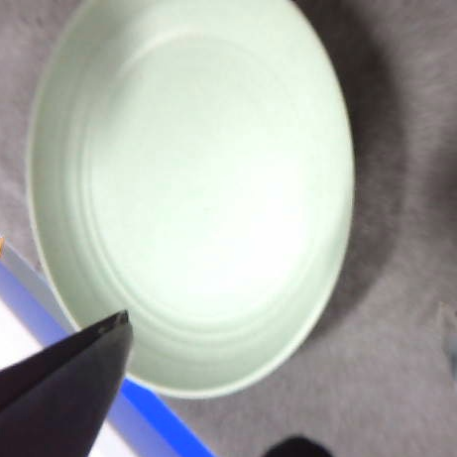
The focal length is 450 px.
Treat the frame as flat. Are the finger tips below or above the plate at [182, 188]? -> Below.
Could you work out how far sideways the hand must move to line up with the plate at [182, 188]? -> Left: 5.5 cm.
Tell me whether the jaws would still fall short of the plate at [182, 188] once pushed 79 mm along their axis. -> Yes.
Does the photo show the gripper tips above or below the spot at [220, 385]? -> Above.
